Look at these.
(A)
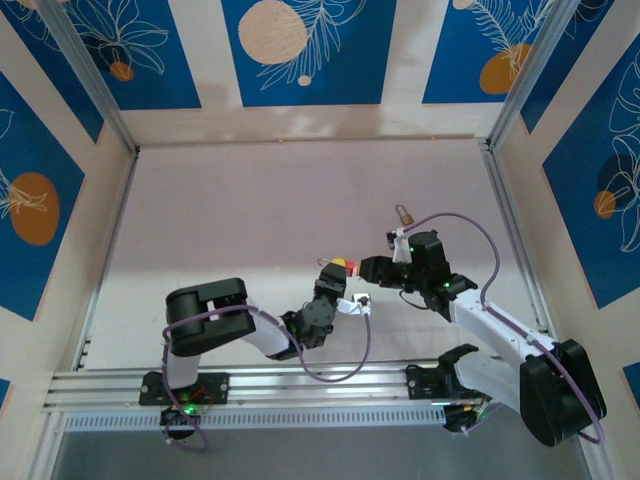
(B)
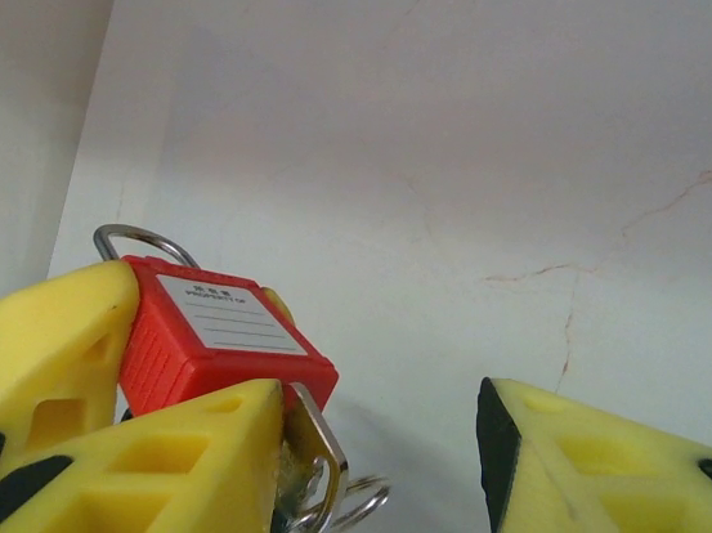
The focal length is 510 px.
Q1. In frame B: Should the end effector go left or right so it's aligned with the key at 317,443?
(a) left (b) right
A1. a

